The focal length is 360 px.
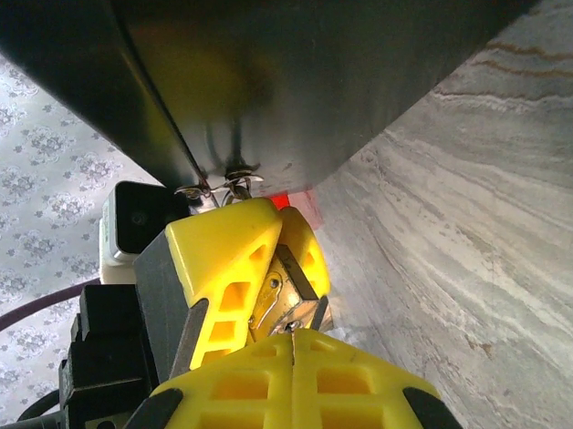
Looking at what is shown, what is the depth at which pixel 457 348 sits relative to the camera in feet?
0.38

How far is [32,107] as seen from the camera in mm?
604

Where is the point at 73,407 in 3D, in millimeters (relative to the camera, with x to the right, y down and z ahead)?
(-76, 69, 126)

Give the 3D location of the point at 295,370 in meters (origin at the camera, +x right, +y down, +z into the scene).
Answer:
(0.002, 0.031, 0.070)

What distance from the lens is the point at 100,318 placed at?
0.14 m

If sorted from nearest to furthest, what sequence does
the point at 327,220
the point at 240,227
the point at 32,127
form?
the point at 240,227 → the point at 327,220 → the point at 32,127

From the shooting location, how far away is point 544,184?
0.232 feet

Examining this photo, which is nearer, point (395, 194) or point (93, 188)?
point (395, 194)

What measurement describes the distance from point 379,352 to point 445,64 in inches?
6.39

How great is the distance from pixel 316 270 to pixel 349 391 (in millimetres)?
62

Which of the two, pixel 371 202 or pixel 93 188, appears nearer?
pixel 371 202

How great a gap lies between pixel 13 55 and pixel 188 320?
82 millimetres

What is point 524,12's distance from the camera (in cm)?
6.7

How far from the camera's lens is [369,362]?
2.83 inches

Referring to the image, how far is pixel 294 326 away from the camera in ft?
0.43

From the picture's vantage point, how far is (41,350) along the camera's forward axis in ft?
2.21

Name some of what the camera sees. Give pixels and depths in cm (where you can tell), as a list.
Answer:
- key (292,326)
- padlock (280,291): 12.6 cm

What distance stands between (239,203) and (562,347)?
3.77 inches
